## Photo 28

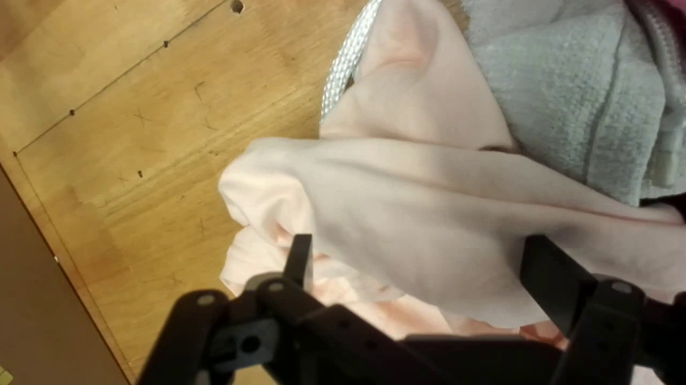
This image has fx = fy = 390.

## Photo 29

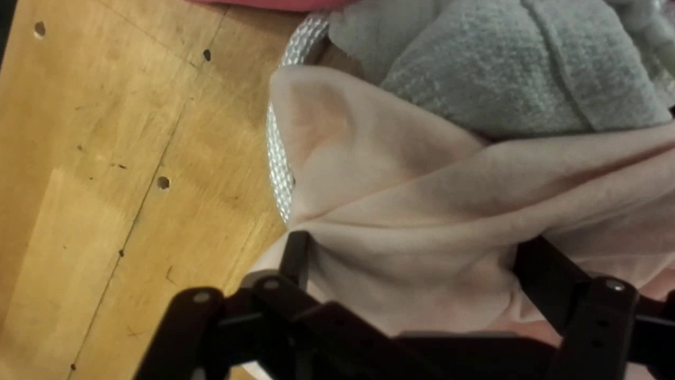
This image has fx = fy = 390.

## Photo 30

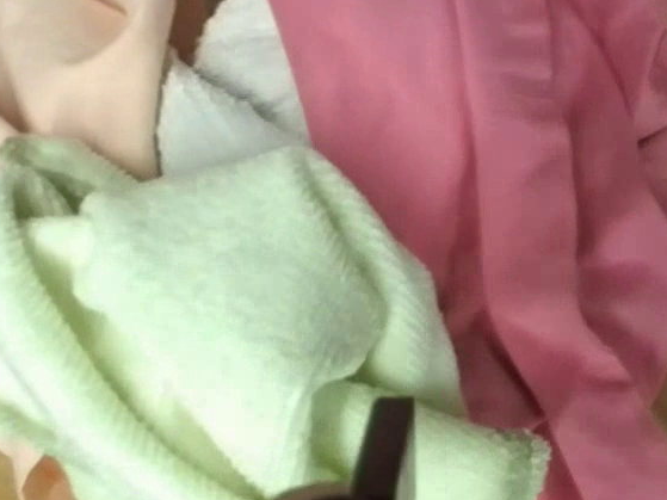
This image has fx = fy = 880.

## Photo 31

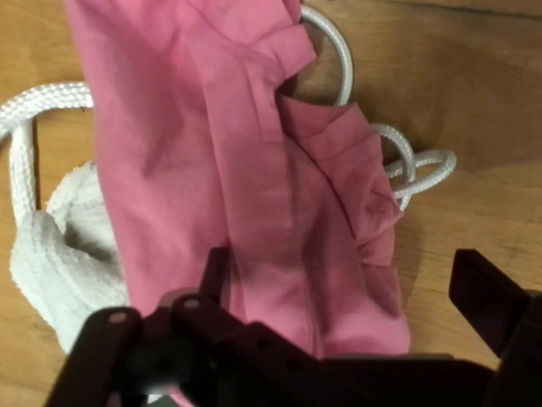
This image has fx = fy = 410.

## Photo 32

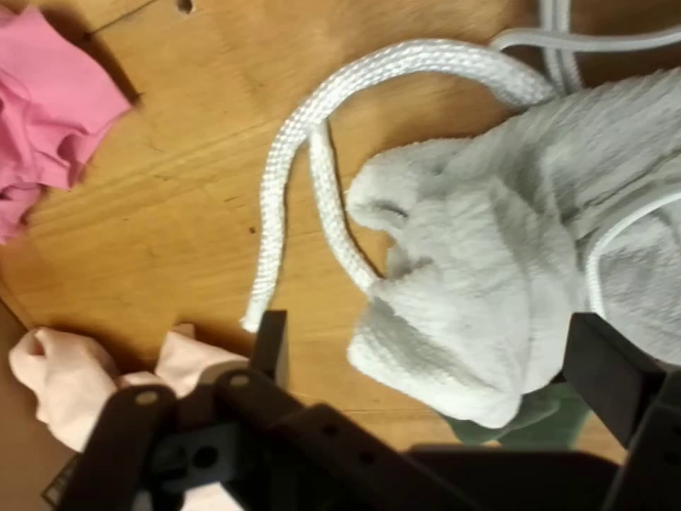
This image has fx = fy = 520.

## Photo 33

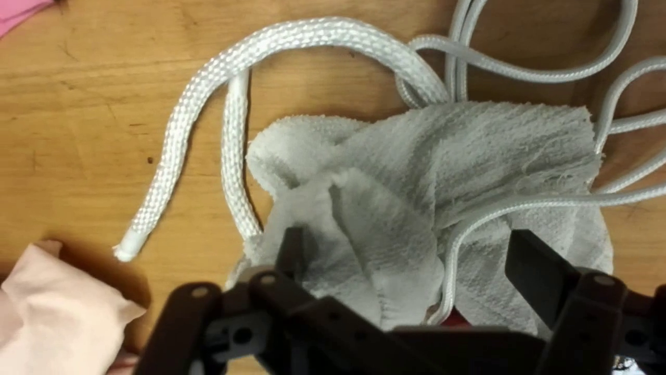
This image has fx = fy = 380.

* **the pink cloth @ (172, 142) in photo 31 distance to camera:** 7.1 in
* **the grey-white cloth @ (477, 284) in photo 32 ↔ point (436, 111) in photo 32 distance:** 3.9 in
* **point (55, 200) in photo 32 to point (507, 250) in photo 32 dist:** 13.0 in
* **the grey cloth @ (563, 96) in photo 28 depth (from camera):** 5.5 in
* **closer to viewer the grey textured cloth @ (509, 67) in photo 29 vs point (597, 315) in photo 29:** Point (597, 315) in photo 29
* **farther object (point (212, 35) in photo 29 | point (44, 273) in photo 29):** Point (44, 273) in photo 29
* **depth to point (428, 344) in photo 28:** 3.7 in
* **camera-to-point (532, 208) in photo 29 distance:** 5.4 in
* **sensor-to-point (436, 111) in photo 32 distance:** 10.3 in
